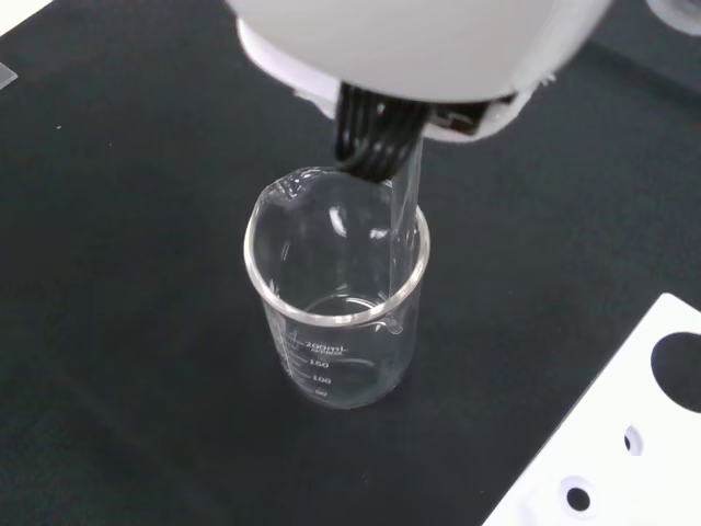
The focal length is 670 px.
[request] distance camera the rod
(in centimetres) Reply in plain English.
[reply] The scene depth at the rod is 25.5cm.
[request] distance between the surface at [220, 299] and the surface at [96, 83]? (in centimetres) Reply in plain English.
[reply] As the crow flies, the surface at [220, 299] to the surface at [96, 83] is 18.2cm.
